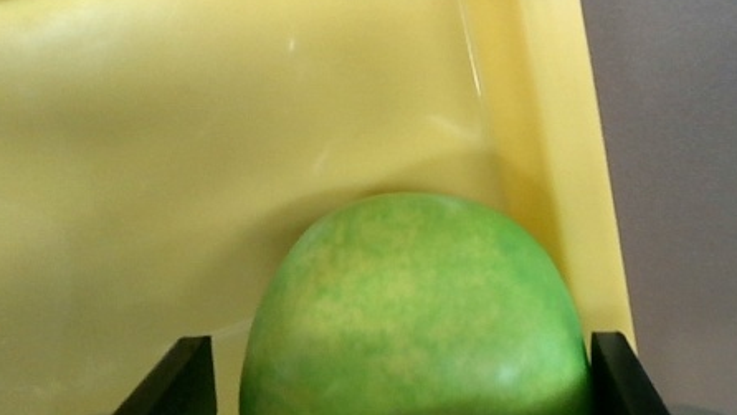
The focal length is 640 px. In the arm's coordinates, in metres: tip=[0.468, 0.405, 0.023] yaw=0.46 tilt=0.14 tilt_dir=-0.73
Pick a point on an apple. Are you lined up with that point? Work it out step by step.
Apple: at (417, 359)
Where the gripper would land: (402, 346)
Error right in the image: about 0.003 m
Error up in the image: about 0.025 m, ignoring height (the point only appears below the landing spot because of the viewpoint)
Image right, in the arm's axes = (cos(yaw), sin(yaw)) = (cos(0.46), sin(0.46)) = (0.896, 0.444)
Image up, in the arm's axes = (-sin(yaw), cos(yaw)) = (-0.444, 0.896)
Move = error right * image right + error up * image up = 0.003 * (0.896, 0.444) + 0.025 * (-0.444, 0.896) = (-0.008, 0.024) m
New position = tip + move = (0.468, 0.405) + (-0.008, 0.024) = (0.460, 0.429) m
Length of the move = sqrt((-0.008)^2 + 0.024^2) = 0.025 m
Lined up (within 0.02 m)? 0.025 >= 0.02, so no
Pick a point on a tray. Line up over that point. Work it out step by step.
Tray: at (204, 32)
Where the gripper would land: (402, 346)
Error right in the image: about -0.048 m
Error up in the image: about 0.079 m
Image right, in the arm's axes = (cos(yaw), sin(yaw)) = (cos(0.46), sin(0.46)) = (0.896, 0.444)
Image up, in the arm's axes = (-sin(yaw), cos(yaw)) = (-0.444, 0.896)
Move = error right * image right + error up * image up = -0.048 * (0.896, 0.444) + 0.079 * (-0.444, 0.896) = (-0.078, 0.049) m
New position = tip + move = (0.468, 0.405) + (-0.078, 0.049) = (0.390, 0.454) m
Length of the move = sqrt((-0.078)^2 + 0.049^2) = 0.092 m
Lined up before moving (within 0.02 m)? 0.092 >= 0.02, so no
